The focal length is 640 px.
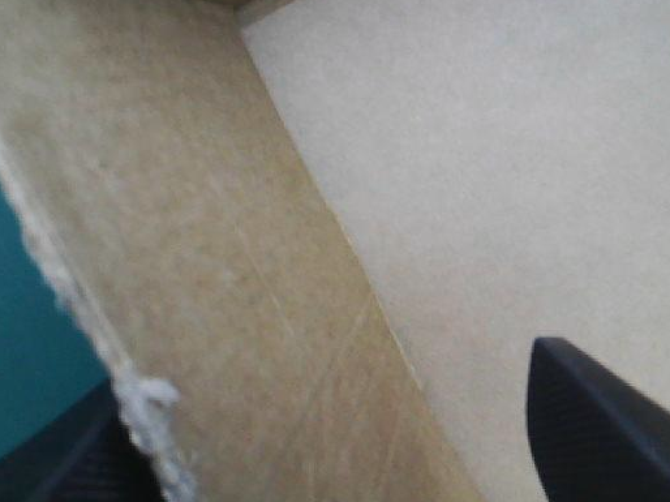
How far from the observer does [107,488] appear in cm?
9.2

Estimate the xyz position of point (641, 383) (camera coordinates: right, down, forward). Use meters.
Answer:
(0.086, 0.037, 0.184)

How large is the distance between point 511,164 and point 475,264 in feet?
0.097

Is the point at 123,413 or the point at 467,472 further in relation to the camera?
the point at 467,472

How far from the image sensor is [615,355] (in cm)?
18.3

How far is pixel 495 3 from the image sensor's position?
6.75 inches

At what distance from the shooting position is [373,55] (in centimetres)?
17.6

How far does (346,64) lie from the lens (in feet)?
0.581

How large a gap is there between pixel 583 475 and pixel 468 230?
9.2 cm

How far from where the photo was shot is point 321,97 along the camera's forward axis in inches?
7.04

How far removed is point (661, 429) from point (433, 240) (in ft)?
0.335

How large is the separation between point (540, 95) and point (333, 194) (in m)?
0.063

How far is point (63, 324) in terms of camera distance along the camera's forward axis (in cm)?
19.4

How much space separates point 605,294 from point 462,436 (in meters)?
0.058

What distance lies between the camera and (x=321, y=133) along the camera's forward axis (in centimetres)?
18.1

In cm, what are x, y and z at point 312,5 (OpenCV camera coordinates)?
(-0.6, -6.7, 17.5)

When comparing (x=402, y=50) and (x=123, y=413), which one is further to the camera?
(x=402, y=50)

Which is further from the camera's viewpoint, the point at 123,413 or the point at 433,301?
the point at 433,301

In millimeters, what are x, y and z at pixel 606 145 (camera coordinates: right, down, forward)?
(74, -29, 175)

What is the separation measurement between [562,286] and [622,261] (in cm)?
1.7

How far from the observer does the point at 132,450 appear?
99mm
